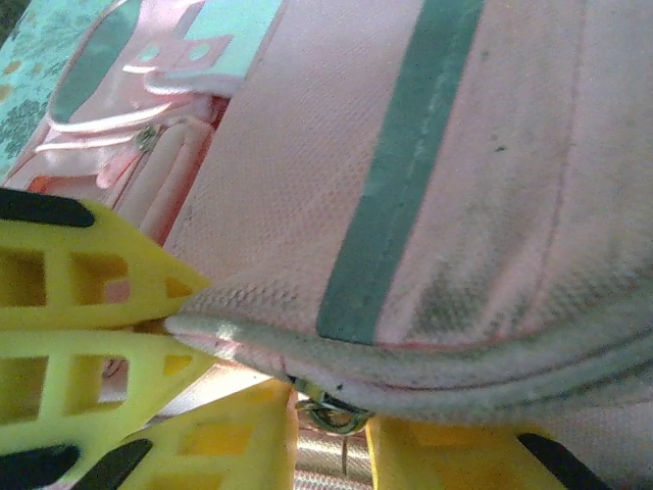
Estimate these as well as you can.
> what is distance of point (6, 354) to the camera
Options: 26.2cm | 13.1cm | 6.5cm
6.5cm
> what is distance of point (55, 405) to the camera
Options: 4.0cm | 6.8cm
6.8cm
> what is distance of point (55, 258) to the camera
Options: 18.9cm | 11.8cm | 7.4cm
7.4cm
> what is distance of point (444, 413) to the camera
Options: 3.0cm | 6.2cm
6.2cm
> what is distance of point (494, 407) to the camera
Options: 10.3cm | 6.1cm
6.1cm
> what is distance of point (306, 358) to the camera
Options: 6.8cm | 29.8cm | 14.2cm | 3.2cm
6.8cm
